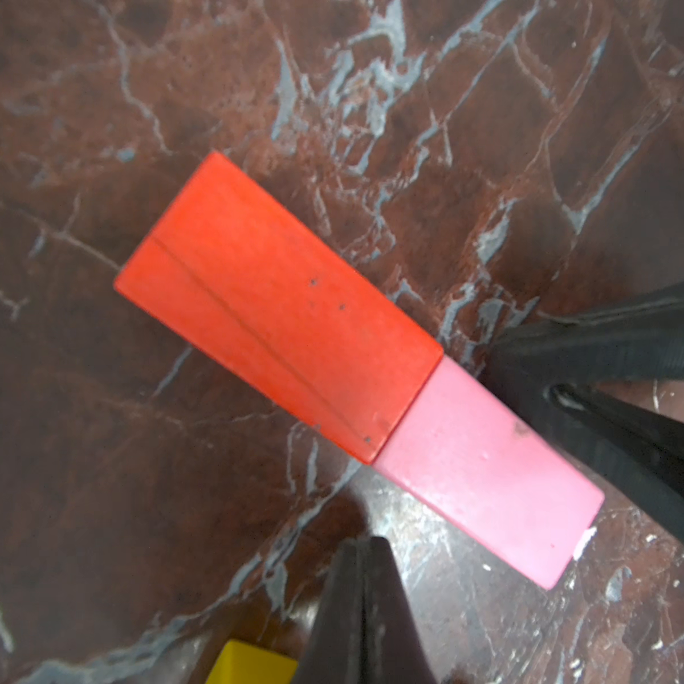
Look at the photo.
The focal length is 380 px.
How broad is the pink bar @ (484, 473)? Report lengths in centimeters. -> 2.8 centimeters.
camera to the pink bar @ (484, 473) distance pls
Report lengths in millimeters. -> 90 millimeters.
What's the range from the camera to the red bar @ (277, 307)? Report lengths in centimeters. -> 7.5 centimeters.
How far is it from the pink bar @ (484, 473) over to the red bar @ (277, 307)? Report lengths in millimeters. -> 59 millimeters.
